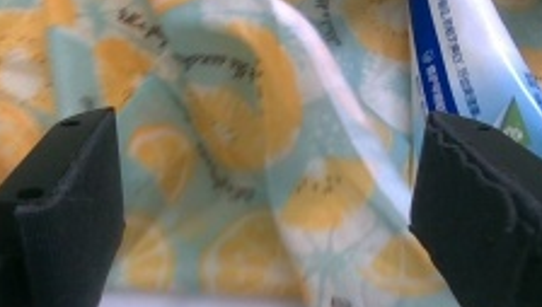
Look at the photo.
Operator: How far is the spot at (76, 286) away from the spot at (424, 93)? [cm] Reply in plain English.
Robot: Best guess: 16.5 cm.
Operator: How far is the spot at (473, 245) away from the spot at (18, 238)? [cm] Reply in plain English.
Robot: Best guess: 7.2 cm.
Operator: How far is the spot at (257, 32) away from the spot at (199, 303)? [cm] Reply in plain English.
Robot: Best guess: 8.8 cm.
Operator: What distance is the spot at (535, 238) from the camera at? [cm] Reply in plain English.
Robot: Around 7.5 cm.
